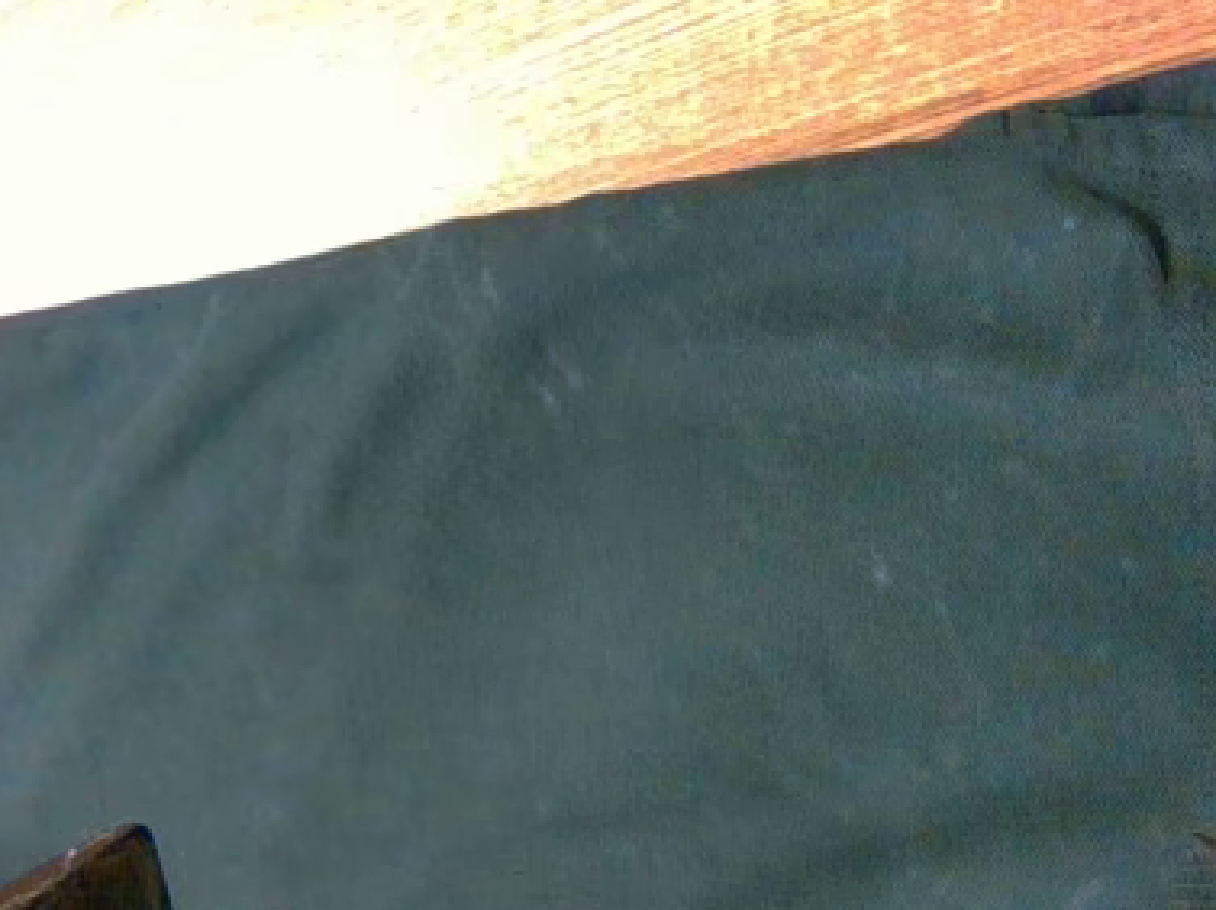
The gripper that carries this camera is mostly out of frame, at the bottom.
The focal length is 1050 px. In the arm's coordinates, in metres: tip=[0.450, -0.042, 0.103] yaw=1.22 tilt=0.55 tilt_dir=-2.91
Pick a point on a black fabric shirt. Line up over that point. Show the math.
Black fabric shirt: pixel (643, 572)
Spot straight below the gripper: (880, 693)
Offset right in the picture: about -0.051 m
Offset up in the picture: about 0.022 m
Picture right, in the arm's axes = (cos(yaw), sin(yaw)) = (cos(1.22), sin(1.22)) = (0.344, 0.939)
Picture up, in the arm's axes = (-sin(yaw), cos(yaw)) = (-0.939, 0.344)
Move = offset right * picture right + offset up * picture up = -0.051 * (0.344, 0.939) + 0.022 * (-0.939, 0.344) = (-0.038, -0.040) m
Target = tip + move = (0.450, -0.042) + (-0.038, -0.040) = (0.412, -0.082) m
Distance to move = sqrt((-0.038)^2 + (-0.040)^2) = 0.055 m
Lined up before moving (within 0.02 m)? 0.055 >= 0.02, so no
